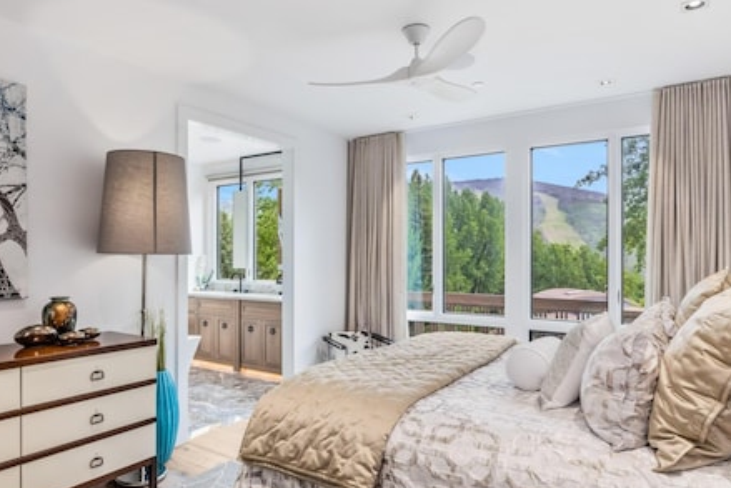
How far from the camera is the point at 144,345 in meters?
2.75

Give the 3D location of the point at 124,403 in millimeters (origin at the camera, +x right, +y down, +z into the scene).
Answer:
(-1259, 833, 2657)

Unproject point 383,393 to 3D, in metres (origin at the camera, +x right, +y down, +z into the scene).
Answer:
(0.07, 0.60, 2.05)

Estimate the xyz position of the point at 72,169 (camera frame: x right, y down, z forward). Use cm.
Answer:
(-171, -44, 299)

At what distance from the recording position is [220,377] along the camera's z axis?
18.1ft

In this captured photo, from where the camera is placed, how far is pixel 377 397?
79.5 inches

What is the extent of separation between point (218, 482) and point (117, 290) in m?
1.32

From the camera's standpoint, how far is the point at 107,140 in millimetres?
3158

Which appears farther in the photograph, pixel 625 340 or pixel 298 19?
pixel 298 19

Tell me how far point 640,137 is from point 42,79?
164 inches

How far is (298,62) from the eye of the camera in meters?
3.28

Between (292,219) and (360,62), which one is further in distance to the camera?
(292,219)

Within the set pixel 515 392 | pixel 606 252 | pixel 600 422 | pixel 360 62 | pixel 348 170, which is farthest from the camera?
pixel 348 170

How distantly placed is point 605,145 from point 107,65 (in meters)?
3.74

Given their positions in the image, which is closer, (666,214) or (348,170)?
(666,214)

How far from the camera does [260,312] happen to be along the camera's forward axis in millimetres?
5618

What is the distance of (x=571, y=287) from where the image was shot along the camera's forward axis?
441 cm

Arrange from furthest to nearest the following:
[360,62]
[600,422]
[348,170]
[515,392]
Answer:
[348,170]
[360,62]
[515,392]
[600,422]

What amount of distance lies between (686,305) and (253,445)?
2.07 metres

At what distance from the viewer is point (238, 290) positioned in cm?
641

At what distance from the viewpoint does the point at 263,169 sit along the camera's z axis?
632cm

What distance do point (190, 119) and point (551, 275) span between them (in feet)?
10.5

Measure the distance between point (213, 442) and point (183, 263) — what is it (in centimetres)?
128
